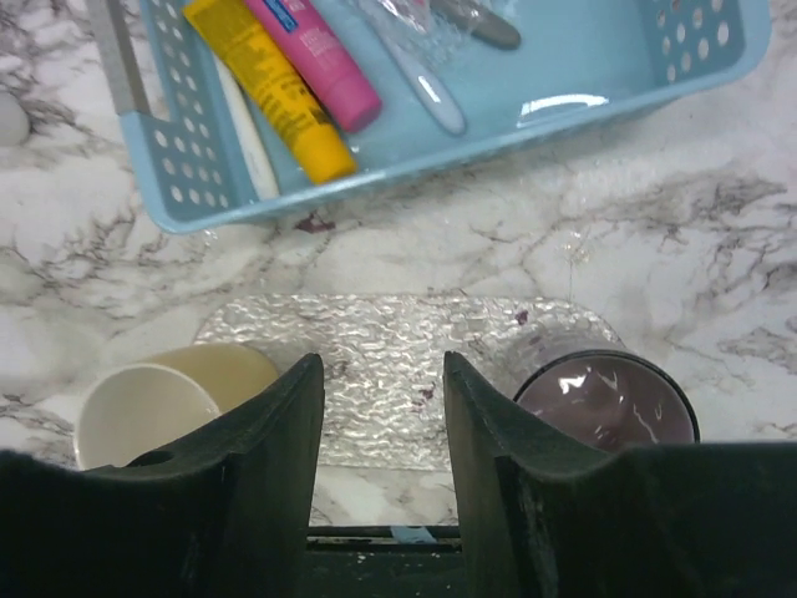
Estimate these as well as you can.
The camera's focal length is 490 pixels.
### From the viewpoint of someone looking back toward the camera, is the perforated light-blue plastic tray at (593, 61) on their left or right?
Left.

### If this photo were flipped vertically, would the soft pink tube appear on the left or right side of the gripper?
Left.

